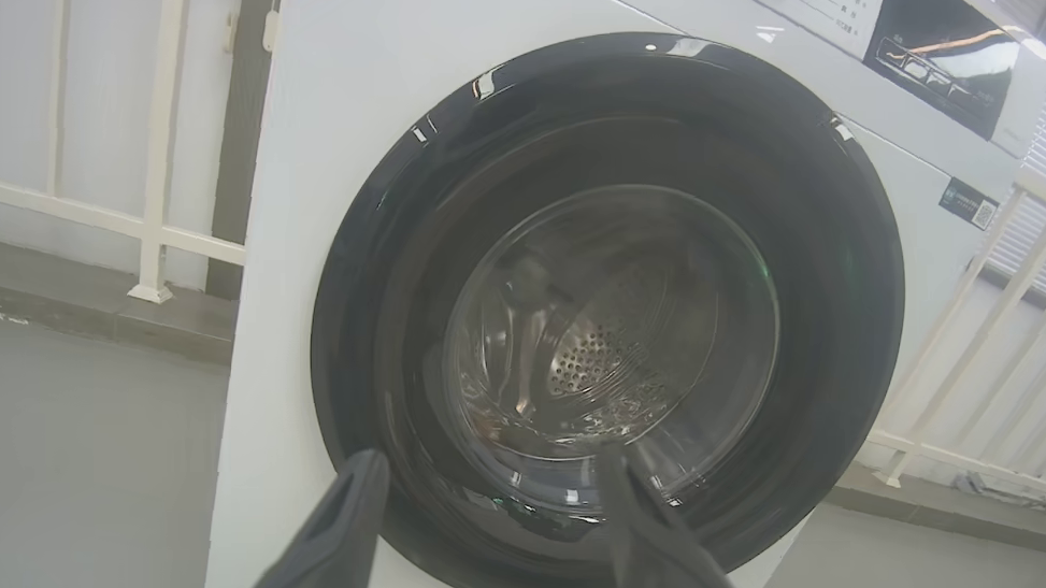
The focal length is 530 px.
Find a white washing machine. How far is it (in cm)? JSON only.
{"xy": [599, 187], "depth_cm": 36.7}
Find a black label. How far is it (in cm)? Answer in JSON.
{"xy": [966, 203], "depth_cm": 42.3}
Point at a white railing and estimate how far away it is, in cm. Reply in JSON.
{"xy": [165, 233], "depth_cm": 108.0}
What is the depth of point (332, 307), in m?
0.351
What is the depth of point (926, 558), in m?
1.322
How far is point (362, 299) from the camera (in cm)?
35.4
